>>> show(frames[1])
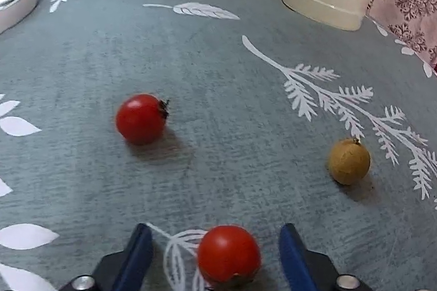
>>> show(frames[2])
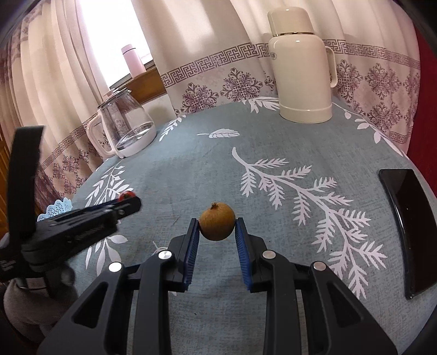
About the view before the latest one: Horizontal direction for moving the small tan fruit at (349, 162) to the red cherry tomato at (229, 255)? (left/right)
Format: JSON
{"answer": "left"}
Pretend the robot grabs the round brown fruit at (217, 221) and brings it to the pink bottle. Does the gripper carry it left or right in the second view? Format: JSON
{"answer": "left"}
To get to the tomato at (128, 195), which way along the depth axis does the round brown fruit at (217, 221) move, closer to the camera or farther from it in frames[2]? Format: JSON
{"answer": "farther"}
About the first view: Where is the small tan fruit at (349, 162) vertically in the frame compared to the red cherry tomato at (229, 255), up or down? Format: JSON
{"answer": "up"}
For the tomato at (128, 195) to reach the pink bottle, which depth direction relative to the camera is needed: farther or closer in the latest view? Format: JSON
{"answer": "farther"}
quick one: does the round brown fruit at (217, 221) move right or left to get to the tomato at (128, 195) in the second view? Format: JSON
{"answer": "left"}
